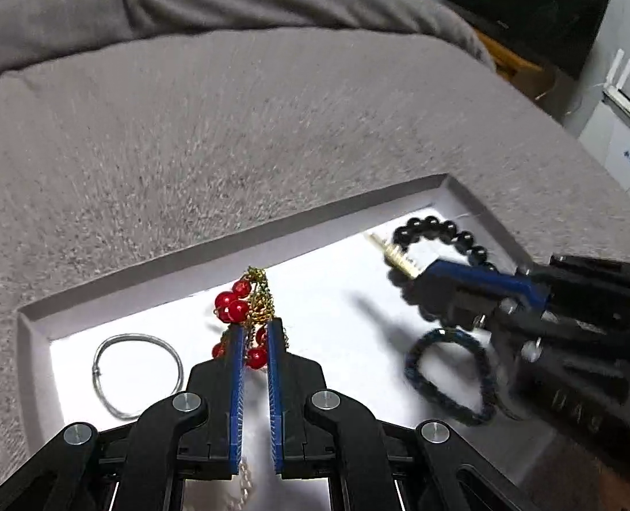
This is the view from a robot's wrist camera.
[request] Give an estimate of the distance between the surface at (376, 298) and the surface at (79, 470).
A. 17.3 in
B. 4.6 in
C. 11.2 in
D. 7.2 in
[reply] D
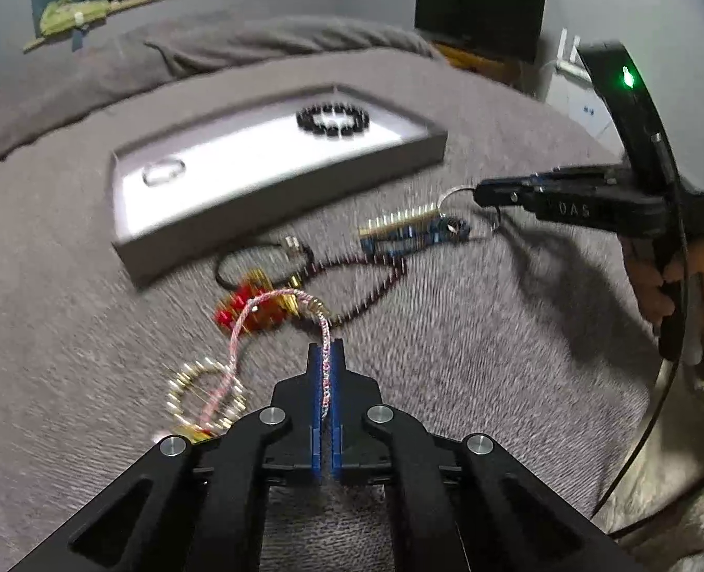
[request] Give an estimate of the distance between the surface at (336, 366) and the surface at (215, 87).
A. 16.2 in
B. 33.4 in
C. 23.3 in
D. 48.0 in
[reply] C
